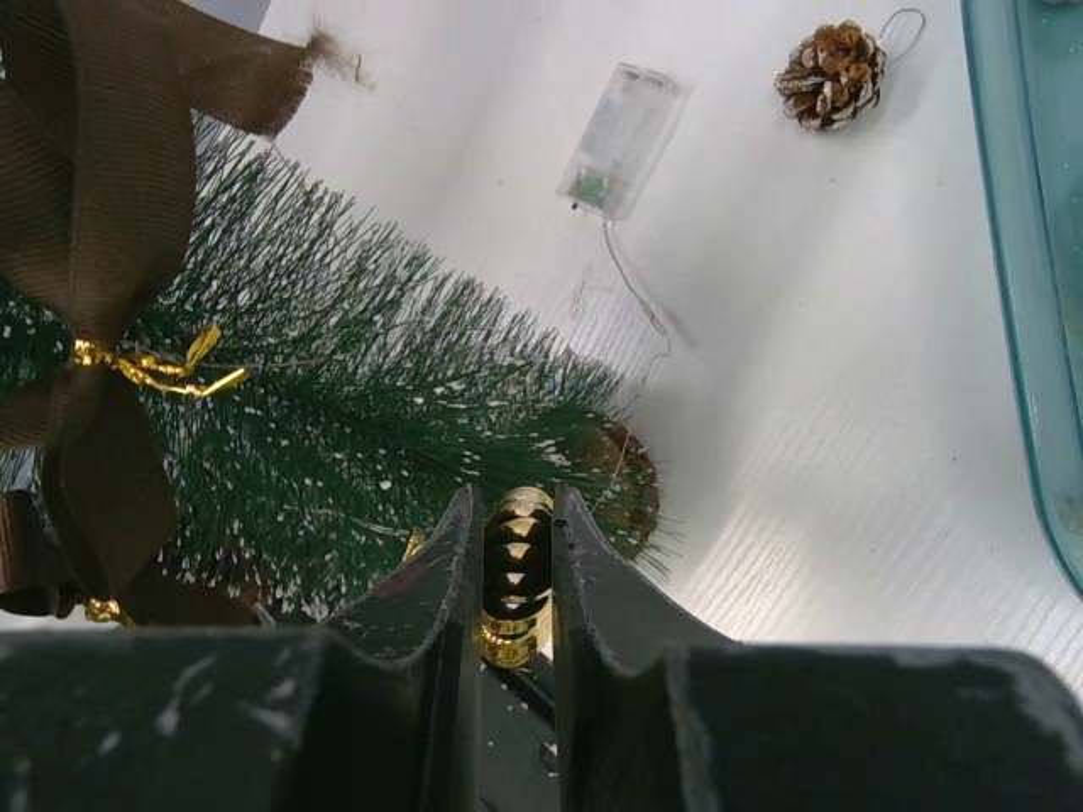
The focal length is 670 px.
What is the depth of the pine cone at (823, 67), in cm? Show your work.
Actual size ≈ 4.1 cm
Edges: (802, 40), (858, 112)
Size in pixels = √((858 − 802)² + (112 − 40)²) = 91 px
Distance from the camera = focal length × actual size / size in pixels = 670 × 4.1 / 91 = 30.2 cm
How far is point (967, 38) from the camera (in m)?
0.218
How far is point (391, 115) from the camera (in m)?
0.454
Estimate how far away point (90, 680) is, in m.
0.032
